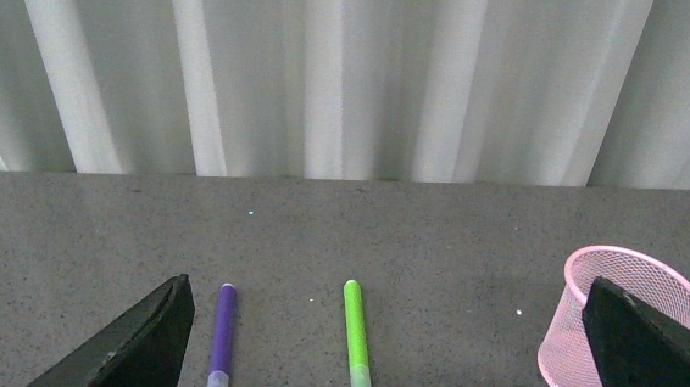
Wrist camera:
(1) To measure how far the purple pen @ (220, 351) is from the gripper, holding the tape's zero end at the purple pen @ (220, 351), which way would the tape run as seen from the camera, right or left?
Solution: right
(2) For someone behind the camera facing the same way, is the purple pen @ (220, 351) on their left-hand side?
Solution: yes
